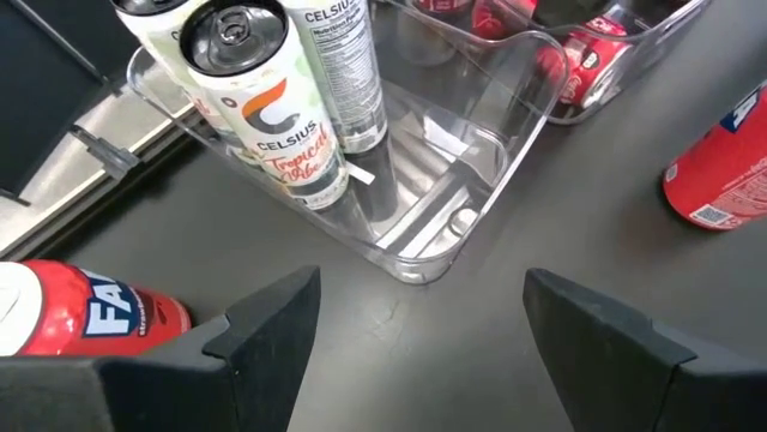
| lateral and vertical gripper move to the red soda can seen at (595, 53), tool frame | right: 13 centimeters and up: 7 centimeters |
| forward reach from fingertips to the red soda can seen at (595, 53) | 20 centimeters |
